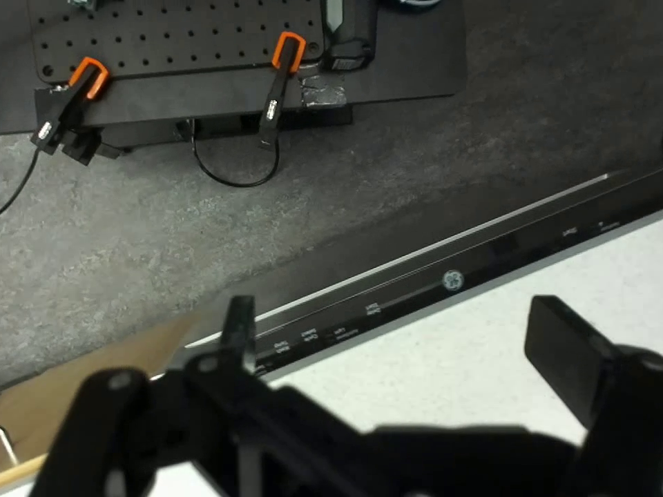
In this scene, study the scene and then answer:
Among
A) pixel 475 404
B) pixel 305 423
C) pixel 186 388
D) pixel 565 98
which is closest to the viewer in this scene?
pixel 305 423

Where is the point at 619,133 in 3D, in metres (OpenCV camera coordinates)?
(0.778, -0.313, 1.447)

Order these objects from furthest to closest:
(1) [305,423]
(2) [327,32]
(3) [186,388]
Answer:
1. (2) [327,32]
2. (3) [186,388]
3. (1) [305,423]

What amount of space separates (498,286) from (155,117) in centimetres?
39.3

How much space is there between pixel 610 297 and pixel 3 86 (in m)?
0.64

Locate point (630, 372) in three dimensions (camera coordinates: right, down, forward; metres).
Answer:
(0.066, 0.027, 0.117)

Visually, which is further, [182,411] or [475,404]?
[475,404]

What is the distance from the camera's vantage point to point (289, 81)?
560mm

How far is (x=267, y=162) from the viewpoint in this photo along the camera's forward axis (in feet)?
4.26

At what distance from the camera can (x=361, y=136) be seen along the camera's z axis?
134.1 cm

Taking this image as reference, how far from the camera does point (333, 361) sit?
1.487ft

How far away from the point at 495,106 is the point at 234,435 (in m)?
1.43

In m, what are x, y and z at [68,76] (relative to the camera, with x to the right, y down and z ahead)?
(-0.279, -0.183, 0.519)

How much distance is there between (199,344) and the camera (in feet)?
1.83

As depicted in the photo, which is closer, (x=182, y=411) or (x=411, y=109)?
(x=182, y=411)

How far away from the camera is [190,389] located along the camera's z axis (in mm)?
108

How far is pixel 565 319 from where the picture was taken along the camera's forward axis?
5.68 inches

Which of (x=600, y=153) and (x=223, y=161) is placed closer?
(x=223, y=161)

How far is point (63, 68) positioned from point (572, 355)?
55.8cm

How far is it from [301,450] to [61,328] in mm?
1381

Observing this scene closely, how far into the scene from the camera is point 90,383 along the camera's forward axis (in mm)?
104

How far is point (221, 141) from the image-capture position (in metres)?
1.28

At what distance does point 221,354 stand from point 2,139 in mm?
1375
